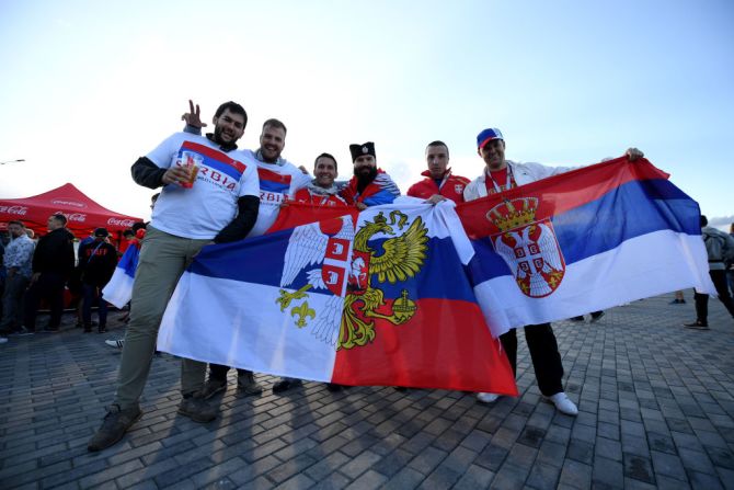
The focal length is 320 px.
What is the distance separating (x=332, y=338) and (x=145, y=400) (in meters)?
2.03

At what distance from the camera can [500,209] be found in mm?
3135

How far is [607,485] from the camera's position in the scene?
1820mm

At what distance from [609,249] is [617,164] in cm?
85

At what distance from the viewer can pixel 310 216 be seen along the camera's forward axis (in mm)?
3338

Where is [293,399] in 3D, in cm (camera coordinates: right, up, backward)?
(-72, -150, -311)

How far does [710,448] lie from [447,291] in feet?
6.64

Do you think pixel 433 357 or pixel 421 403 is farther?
pixel 421 403

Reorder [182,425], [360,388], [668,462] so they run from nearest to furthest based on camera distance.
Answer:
[668,462], [182,425], [360,388]

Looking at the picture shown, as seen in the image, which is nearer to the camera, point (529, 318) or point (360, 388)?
point (529, 318)

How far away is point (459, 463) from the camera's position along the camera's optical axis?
2.03m

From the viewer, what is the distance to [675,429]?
2.46m

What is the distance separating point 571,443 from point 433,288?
1426 mm

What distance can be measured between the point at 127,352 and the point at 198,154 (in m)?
1.68

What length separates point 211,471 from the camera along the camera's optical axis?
1.92 m

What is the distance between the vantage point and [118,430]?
2.26 metres

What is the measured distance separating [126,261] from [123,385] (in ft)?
8.94

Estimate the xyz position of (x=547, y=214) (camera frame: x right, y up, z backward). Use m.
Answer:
(1.71, 0.29, -3.04)

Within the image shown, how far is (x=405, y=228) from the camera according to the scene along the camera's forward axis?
3.04 meters

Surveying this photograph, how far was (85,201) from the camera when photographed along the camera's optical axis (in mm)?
11039

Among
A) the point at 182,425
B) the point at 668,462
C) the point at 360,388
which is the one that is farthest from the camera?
the point at 360,388

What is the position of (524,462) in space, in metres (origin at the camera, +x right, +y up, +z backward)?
(1.00, -1.38, -2.03)

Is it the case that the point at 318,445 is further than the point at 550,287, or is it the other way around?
the point at 550,287
